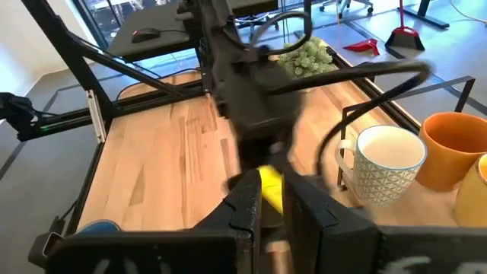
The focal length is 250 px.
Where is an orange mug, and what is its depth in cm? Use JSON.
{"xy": [453, 130], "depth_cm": 37.5}
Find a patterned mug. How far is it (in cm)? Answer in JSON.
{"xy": [389, 151], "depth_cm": 35.3}
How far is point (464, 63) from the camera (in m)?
2.09
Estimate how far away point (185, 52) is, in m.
1.06
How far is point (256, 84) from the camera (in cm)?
19.6
